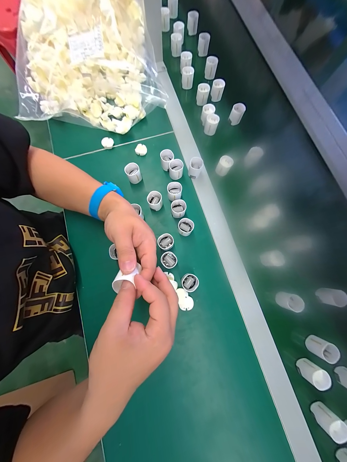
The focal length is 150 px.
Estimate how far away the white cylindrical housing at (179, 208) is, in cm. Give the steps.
Opposite edges: (178, 199), (178, 218)
Physical size ~ 4.1 cm
Size in the image = 218 - 199 = 19 px
Distance = focal length * physical size / size in the image = 150 * 4.1 / 19 = 32.4 cm
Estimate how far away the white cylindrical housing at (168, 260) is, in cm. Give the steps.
Opposite edges: (169, 251), (169, 269)
Physical size ~ 3.5 cm
Size in the image = 269 - 251 = 18 px
Distance = focal length * physical size / size in the image = 150 * 3.5 / 18 = 29.2 cm
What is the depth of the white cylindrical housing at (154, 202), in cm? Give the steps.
Opposite edges: (155, 190), (155, 211)
Physical size ~ 4.4 cm
Size in the image = 211 - 190 = 21 px
Distance = focal length * physical size / size in the image = 150 * 4.4 / 21 = 31.4 cm
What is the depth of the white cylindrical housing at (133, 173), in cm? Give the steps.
Opposite edges: (128, 163), (138, 182)
Physical size ~ 4.9 cm
Size in the image = sqrt((138 - 128)**2 + (182 - 163)**2) = 21 px
Distance = focal length * physical size / size in the image = 150 * 4.9 / 21 = 35.0 cm
